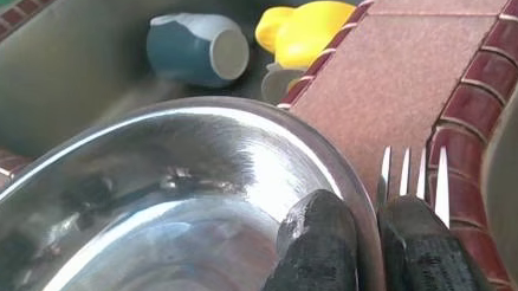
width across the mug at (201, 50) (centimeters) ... 7
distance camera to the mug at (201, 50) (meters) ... 0.49
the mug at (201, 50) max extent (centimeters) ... 11
